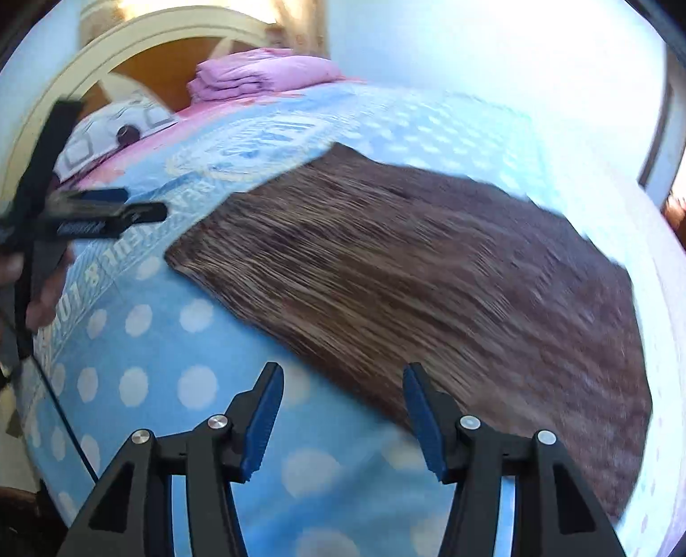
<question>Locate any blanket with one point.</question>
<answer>[398, 280]</answer>
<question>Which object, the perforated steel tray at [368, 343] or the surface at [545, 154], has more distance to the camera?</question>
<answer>This image doesn't seem to have a perforated steel tray in it.</answer>
